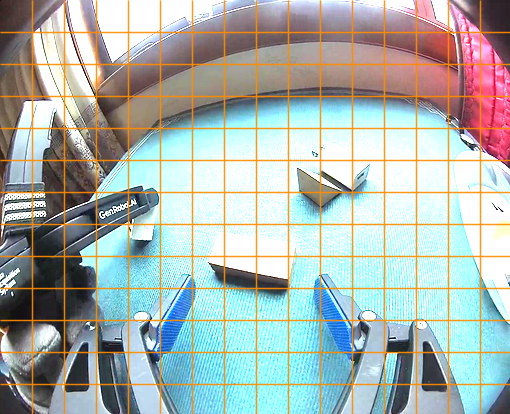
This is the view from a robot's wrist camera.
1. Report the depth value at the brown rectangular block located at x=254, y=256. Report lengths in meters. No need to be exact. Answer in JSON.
{"value_m": 0.13}
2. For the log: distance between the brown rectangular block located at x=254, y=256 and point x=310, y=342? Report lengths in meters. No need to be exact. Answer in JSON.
{"value_m": 0.07}
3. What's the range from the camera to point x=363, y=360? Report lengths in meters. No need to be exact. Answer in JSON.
{"value_m": 0.05}
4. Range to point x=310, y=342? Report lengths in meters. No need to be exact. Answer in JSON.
{"value_m": 0.10}
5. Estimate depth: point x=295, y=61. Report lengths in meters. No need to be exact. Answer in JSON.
{"value_m": 0.31}
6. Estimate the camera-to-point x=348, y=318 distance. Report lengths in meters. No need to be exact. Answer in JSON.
{"value_m": 0.07}
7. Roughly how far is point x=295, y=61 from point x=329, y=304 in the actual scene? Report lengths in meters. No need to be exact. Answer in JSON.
{"value_m": 0.45}
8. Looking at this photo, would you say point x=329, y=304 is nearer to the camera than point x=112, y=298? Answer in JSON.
{"value": true}
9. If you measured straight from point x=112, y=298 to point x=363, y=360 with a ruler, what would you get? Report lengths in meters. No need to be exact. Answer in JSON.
{"value_m": 0.21}
